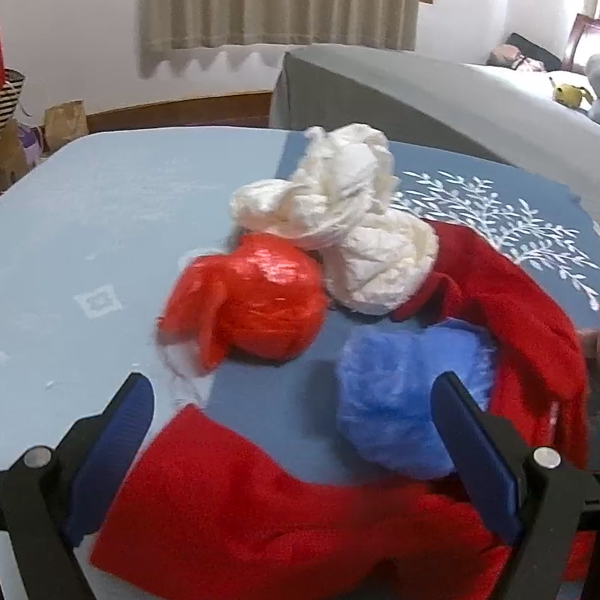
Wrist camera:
Q1. What horizontal direction, left or right, takes the red cloth at (207, 524) to the light blue table cover at (22, 329) in this picture?
A. left B. right
A1. A. left

Q2. Assess: is the red plastic bag at (256, 299) narrow enough for a finger spread of 4.7 in?
A. No B. Yes
A2. B. Yes

Q3. If the red plastic bag at (256, 299) stays put, which way does the light blue table cover at (22, 329) go to reach it, right or left?
A. left B. right
A3. B. right

Q4. Up or down: where is the red plastic bag at (256, 299) in the image relative to the red cloth at (207, 524)?
A. down B. up
A4. B. up

Q5. Suppose the light blue table cover at (22, 329) doesn't move. Would the red cloth at (207, 524) have to travel farther from the camera or closer to the camera to reach it?
A. farther B. closer
A5. A. farther

